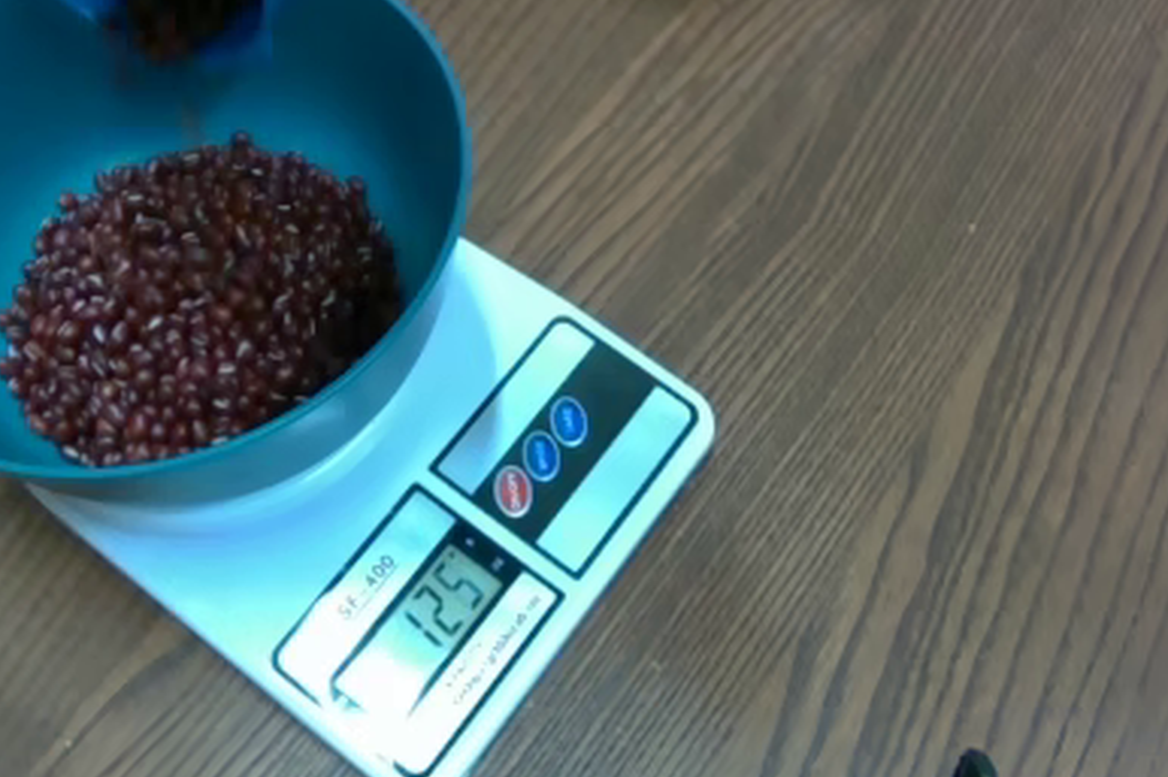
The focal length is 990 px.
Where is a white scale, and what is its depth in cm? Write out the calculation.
Location: (388, 585)
Endpoints: (231, 656), (537, 285)
Size in the image = sqrt((537 - 231)**2 + (656 - 285)**2) = 481 px
Real size ~ 15.0 cm
Distance from the camera = focal length * real size / size in the image = 990 * 15.0 / 481 = 30.9 cm
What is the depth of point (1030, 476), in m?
0.308
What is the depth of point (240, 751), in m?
0.288
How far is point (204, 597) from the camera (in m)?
0.284
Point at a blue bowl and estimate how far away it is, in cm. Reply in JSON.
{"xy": [13, 110], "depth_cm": 28.9}
